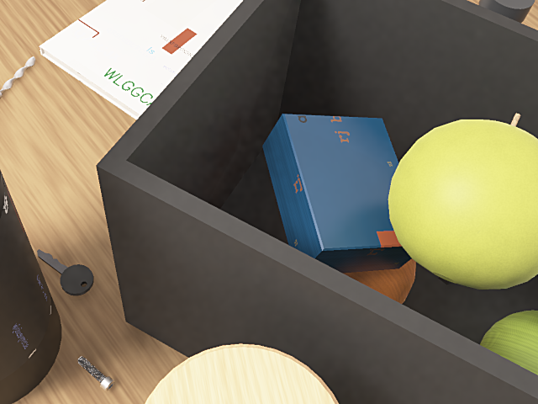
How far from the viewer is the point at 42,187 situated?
457 millimetres

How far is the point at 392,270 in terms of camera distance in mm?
367

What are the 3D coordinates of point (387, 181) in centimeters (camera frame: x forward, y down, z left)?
(34.7, -1.1, -6.5)

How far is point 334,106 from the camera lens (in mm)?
456

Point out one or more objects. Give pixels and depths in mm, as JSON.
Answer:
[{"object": "key", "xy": [70, 275], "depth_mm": 419}, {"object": "bolt", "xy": [97, 374], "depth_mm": 384}]

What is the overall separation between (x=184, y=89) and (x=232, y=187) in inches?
6.80

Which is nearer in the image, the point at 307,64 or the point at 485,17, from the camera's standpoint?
the point at 485,17

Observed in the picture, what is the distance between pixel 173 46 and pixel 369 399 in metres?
0.34

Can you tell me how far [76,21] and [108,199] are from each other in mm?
305

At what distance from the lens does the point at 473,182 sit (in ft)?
0.87

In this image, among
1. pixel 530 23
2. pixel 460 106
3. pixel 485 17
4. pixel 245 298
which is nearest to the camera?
pixel 245 298

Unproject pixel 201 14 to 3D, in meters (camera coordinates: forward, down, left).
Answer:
(0.558, -0.163, 0.059)

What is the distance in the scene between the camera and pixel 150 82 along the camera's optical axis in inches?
20.06

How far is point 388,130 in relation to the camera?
0.45m

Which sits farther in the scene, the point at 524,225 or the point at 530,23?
the point at 530,23

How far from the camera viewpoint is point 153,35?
53.8cm

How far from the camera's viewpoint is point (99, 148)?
0.48m

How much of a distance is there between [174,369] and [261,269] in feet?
0.17
